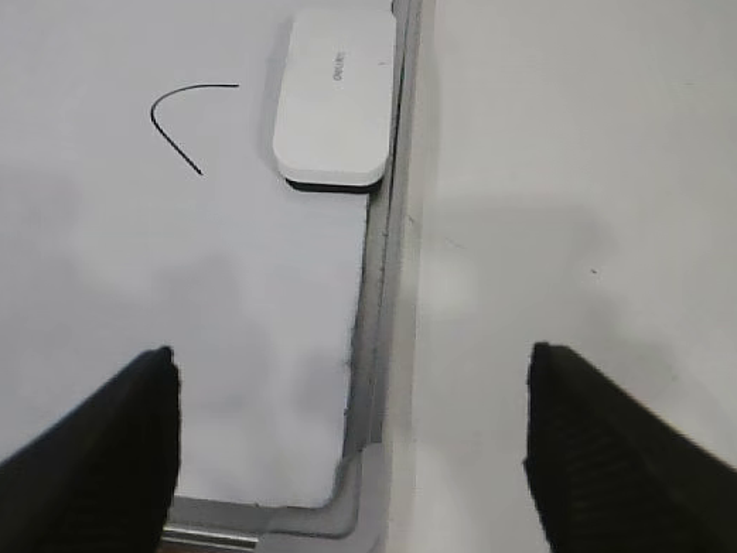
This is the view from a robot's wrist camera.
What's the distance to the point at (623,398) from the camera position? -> Around 9.9 centimetres.
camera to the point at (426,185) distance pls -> Around 38.8 centimetres.
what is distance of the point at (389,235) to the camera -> Around 36.0 centimetres.
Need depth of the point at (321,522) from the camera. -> Around 27.9 centimetres.
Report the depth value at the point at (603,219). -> Around 38.0 centimetres.
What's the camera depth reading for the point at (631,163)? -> Around 40.2 centimetres.
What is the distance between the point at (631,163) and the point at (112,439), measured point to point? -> Around 37.2 centimetres.
